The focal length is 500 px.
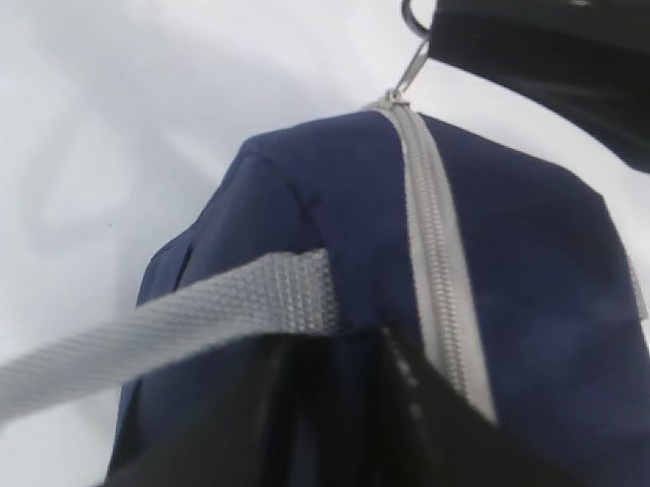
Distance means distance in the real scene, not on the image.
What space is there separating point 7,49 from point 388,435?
1.102ft

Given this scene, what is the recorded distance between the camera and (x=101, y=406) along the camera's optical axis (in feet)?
0.854

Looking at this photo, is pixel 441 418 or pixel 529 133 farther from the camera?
pixel 529 133

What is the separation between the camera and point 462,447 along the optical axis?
0.069m

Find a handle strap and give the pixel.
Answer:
(203,325)

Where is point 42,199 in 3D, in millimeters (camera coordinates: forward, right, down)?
(285, -160, -16)

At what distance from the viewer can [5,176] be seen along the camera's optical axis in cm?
28.5

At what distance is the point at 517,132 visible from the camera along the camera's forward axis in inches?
17.22

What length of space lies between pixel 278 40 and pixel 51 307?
0.241 metres

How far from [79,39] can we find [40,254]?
14.7cm

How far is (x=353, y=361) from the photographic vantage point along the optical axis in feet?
0.335

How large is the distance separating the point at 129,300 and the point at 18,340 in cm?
5.5

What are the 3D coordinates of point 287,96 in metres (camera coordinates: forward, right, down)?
(0.361, -0.027, -0.094)

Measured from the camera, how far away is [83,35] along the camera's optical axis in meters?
0.330

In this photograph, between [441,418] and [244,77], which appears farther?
[244,77]

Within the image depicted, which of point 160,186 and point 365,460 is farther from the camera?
point 160,186

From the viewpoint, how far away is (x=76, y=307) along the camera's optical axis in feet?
0.884

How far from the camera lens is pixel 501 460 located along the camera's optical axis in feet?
0.216
